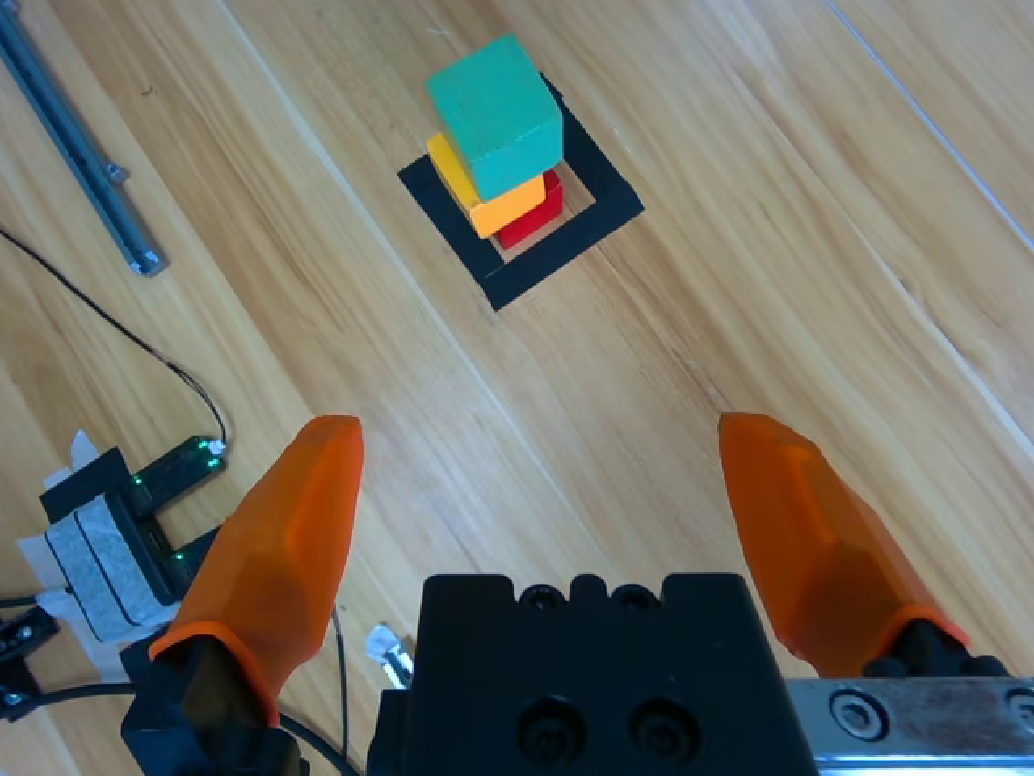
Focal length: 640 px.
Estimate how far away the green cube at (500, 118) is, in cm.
24.0
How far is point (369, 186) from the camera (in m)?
0.370
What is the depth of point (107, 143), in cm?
38.5
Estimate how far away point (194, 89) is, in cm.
38.3
